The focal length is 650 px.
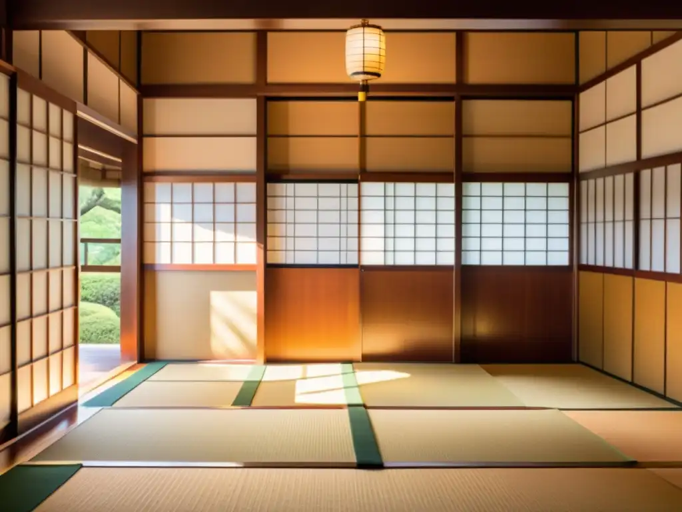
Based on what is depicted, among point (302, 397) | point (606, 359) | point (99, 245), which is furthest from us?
point (99, 245)

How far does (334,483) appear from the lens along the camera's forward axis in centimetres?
312

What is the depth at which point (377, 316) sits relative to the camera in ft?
21.2

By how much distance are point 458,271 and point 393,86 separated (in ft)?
6.32

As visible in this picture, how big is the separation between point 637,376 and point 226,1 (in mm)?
4309

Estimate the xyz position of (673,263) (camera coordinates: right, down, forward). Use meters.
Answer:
(2.50, 0.05, 4.88)

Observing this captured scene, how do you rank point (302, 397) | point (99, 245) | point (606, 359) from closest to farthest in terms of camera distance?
point (302, 397), point (606, 359), point (99, 245)

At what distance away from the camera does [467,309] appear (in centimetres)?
648

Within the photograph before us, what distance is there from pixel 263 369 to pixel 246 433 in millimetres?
2136

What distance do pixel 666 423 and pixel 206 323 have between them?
4.14 meters

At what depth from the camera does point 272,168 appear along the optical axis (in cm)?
648

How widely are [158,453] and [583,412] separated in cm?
286

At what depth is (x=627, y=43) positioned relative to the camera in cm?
552

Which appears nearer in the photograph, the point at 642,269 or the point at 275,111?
the point at 642,269

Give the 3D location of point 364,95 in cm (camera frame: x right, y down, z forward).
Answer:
(17, -117, 472)

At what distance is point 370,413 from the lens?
173 inches

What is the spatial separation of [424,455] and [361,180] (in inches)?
137

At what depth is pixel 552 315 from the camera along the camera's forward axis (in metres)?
6.52

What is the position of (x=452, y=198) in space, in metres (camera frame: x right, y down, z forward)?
(1.12, -0.58, 6.52)

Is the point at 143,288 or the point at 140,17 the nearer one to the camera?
the point at 140,17

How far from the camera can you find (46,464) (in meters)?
3.35

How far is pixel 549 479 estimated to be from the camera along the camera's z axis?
3.21 metres

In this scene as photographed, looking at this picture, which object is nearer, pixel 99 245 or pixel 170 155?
pixel 170 155
